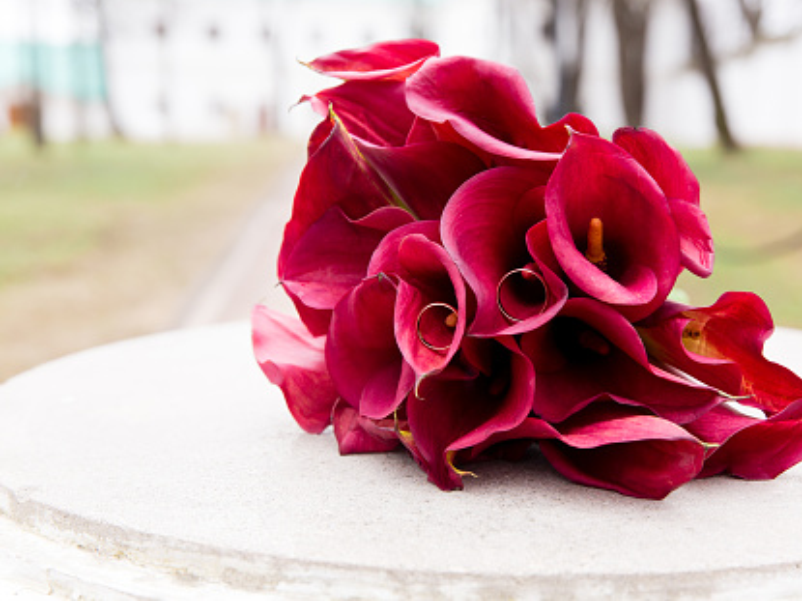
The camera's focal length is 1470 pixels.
[request] Please report the distance between the lens and the red calla lily seen at [294, 366].
[reply] About 645 mm.
[request] What is the distance between the red calla lily seen at [294, 366] and the bouquet of flowers seen at [515, 288], measured point to point?
[reply] About 122 mm.
[request] Camera distance of the bouquet of flowers seen at [515, 288]?
[reply] About 578 mm.
